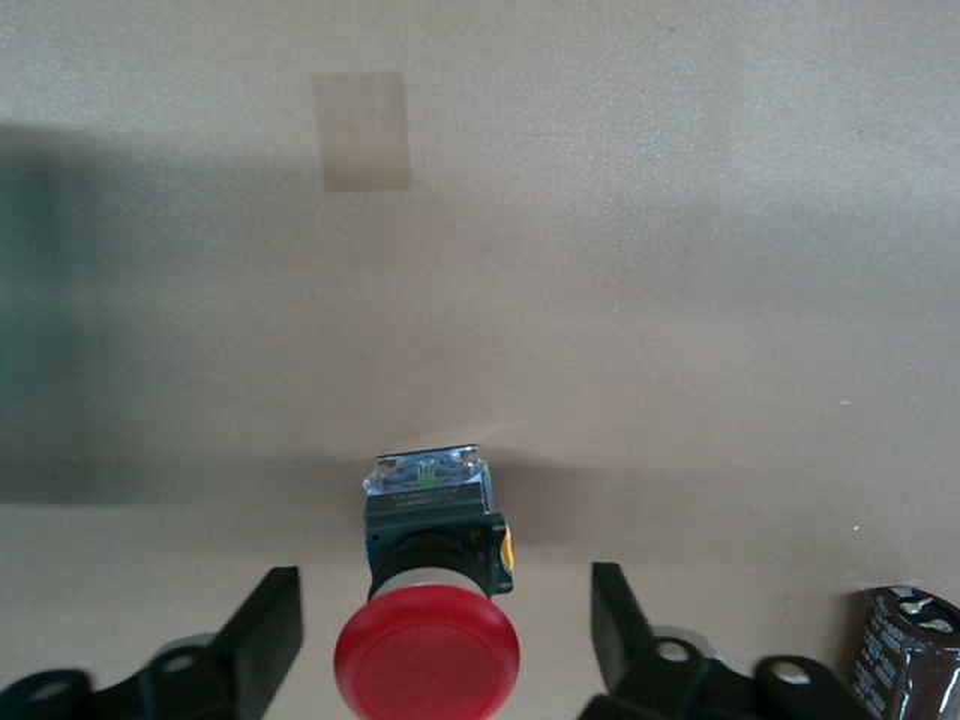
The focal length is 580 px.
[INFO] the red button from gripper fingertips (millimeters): 52
